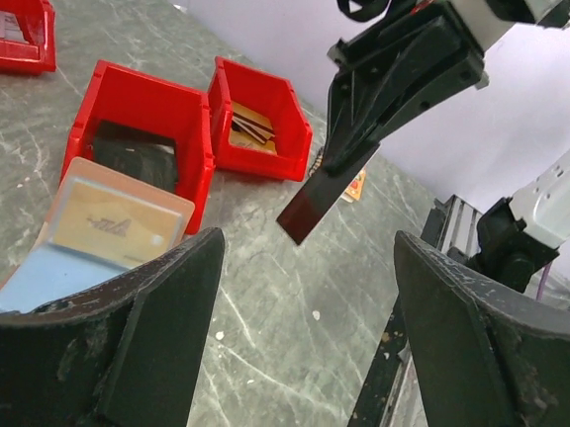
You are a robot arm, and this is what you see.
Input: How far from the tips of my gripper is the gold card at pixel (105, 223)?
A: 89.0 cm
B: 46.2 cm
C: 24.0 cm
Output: C
